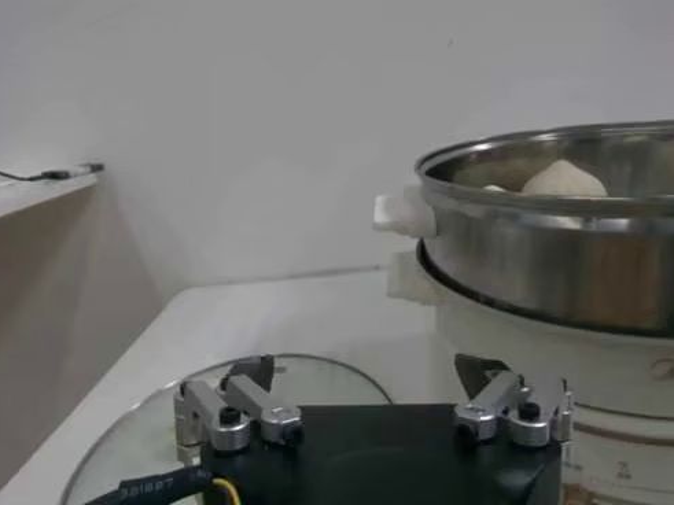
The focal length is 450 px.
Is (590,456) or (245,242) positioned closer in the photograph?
(590,456)

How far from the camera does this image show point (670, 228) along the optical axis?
0.21 meters

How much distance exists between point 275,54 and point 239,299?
36.7 cm

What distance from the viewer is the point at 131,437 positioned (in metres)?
0.43

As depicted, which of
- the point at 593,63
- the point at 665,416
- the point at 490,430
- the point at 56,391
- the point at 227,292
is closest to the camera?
the point at 490,430

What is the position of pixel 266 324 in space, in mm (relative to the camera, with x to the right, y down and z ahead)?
(-96, 99, 621)

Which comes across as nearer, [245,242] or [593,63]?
[593,63]

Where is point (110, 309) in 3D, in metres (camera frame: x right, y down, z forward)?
(-0.413, 0.104, 0.822)

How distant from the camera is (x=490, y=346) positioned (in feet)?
0.98

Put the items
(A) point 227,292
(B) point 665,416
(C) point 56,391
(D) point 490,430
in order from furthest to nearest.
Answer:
(C) point 56,391
(A) point 227,292
(B) point 665,416
(D) point 490,430

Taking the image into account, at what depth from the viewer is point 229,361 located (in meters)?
0.54

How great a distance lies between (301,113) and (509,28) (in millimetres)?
308

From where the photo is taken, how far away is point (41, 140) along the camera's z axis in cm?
71.8

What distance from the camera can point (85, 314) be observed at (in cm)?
82.8

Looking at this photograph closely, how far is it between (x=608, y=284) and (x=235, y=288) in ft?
1.99

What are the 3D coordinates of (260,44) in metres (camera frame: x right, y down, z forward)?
(-0.109, -0.294, 0.644)

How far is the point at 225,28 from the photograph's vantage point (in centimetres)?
64.0

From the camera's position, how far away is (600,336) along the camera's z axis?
23.8 cm

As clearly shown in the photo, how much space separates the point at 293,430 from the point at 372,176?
1.893ft

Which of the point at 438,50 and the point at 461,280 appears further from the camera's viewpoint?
the point at 438,50

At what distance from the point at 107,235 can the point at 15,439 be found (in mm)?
554

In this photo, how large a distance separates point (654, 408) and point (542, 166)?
26.4cm

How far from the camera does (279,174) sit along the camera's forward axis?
710mm
